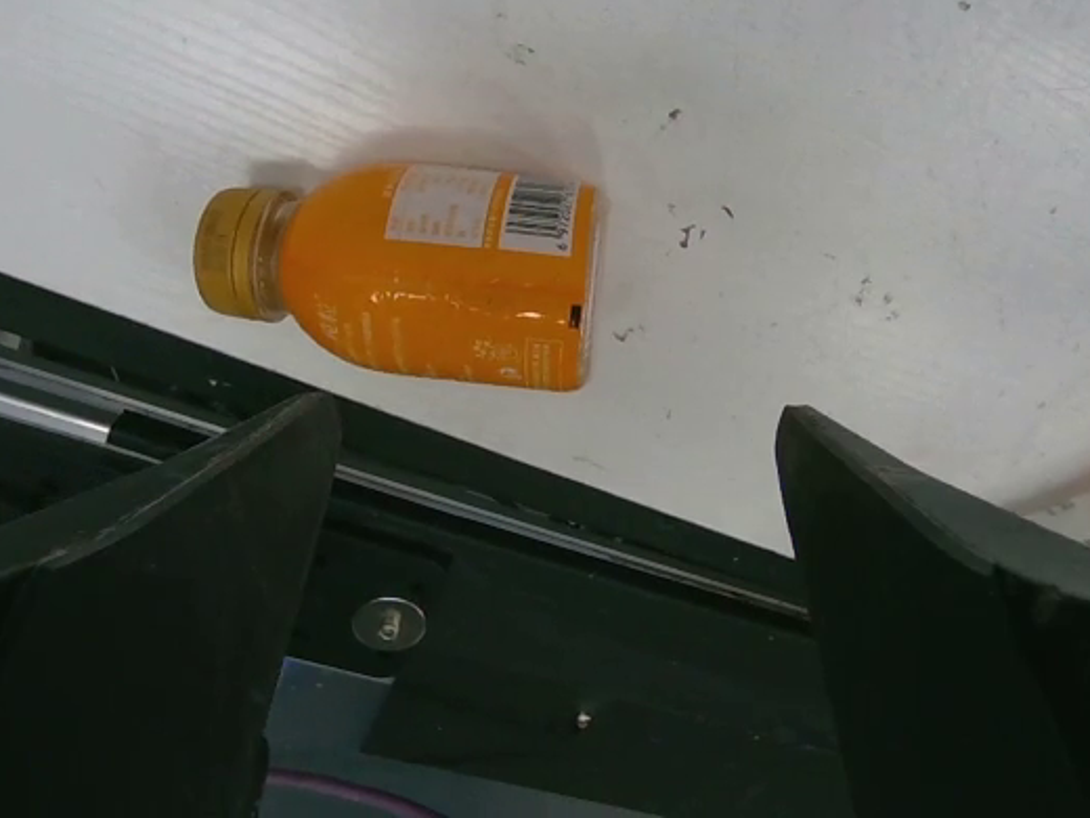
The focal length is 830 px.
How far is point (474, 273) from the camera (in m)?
0.22
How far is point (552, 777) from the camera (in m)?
0.40
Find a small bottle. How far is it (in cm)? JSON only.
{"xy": [428, 271], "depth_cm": 21.7}
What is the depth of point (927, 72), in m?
0.27
